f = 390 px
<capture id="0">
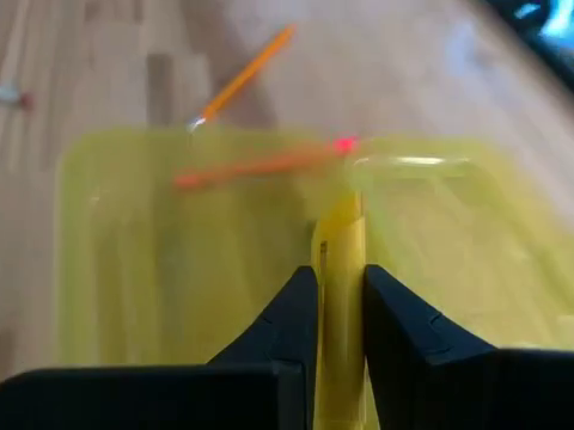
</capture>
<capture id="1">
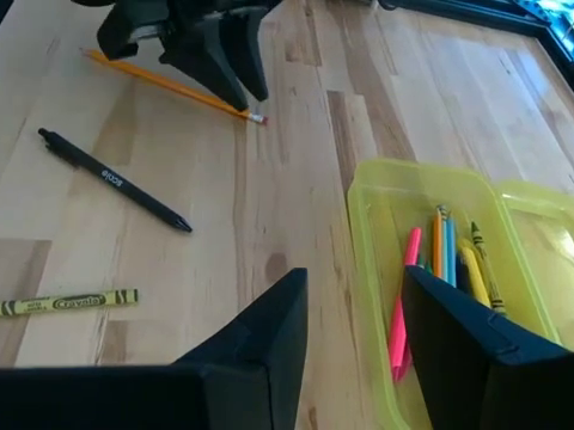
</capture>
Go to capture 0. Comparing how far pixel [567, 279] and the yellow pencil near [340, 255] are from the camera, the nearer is the yellow pencil near [340, 255].
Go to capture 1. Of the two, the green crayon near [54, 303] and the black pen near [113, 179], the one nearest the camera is the green crayon.
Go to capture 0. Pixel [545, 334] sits 22 centimetres from the camera.
